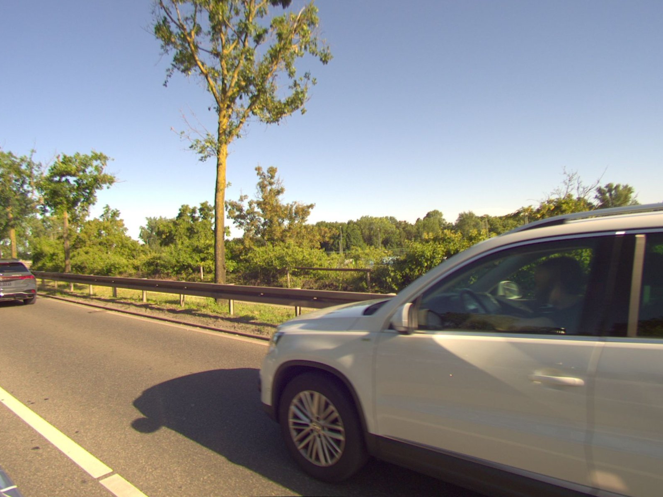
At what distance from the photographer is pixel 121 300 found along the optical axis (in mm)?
11593

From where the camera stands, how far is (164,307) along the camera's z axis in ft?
32.6

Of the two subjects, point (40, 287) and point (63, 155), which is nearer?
point (40, 287)

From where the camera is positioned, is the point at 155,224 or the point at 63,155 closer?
the point at 63,155

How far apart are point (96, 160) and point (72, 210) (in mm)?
2457

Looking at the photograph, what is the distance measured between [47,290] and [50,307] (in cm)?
100

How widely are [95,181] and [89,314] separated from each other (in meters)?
9.24

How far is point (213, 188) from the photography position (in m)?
10.0

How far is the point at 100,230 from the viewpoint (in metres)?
32.5

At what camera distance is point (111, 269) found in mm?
21144

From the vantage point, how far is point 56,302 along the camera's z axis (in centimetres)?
1257

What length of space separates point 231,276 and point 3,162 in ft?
68.8

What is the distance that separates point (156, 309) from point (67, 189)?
35.7 ft

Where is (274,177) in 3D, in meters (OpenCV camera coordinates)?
(-2.64, -3.08, 18.17)

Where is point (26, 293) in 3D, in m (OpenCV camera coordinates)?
(-8.12, 1.16, 10.34)

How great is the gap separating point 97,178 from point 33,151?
11.9 m

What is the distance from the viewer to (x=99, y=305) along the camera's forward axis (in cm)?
1121

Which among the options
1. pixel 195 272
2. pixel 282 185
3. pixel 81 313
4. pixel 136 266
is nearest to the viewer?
pixel 81 313

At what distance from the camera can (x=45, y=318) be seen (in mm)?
9308

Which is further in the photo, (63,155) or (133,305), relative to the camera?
(63,155)

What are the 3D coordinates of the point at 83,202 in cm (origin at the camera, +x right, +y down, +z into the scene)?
(-1222, -220, 1931)

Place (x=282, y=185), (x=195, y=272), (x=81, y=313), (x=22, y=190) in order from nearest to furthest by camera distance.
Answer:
(x=81, y=313)
(x=195, y=272)
(x=282, y=185)
(x=22, y=190)

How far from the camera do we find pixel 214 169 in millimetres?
9883
